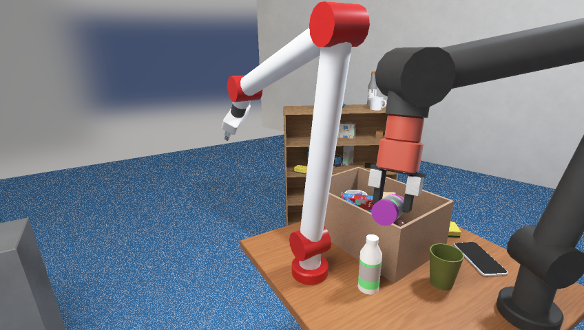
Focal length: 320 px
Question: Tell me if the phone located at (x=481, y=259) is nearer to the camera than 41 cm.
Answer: no

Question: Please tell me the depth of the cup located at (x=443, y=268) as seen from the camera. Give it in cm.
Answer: 80.7

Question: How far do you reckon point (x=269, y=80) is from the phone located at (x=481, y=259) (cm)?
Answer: 80.7

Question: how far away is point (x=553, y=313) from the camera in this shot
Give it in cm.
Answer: 71.4

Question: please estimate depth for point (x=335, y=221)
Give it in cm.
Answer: 101.3

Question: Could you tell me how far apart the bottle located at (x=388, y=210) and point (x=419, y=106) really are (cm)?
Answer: 18.1

